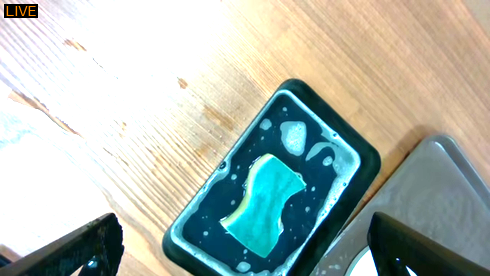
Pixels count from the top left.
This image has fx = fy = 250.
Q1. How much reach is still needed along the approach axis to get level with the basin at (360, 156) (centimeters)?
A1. 25.4

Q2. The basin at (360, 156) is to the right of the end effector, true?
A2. Yes.

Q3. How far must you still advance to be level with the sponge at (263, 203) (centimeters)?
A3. 19.2

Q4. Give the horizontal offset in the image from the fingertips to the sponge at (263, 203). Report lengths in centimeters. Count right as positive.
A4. 2.5

